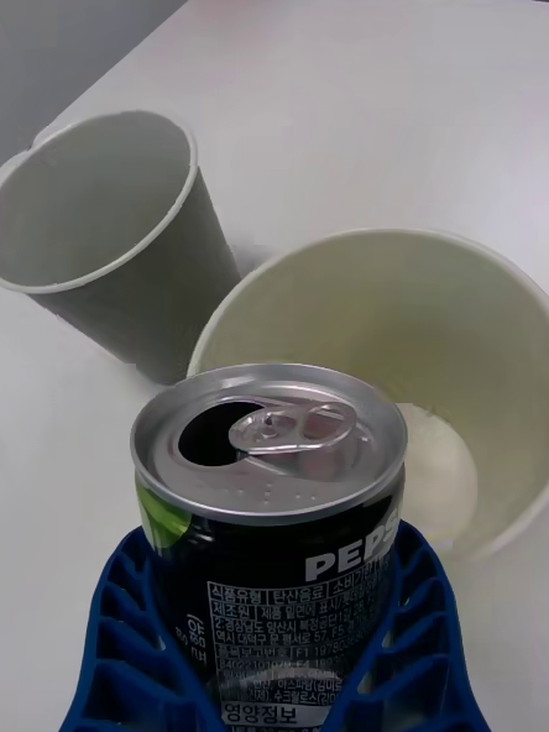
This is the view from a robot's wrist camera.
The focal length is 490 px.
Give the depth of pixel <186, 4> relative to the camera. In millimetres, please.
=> 995 mm
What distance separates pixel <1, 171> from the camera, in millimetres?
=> 889 mm
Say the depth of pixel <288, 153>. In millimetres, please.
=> 692 mm
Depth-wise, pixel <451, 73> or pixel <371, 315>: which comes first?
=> Pixel <371, 315>
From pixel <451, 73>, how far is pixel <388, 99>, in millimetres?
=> 93 mm
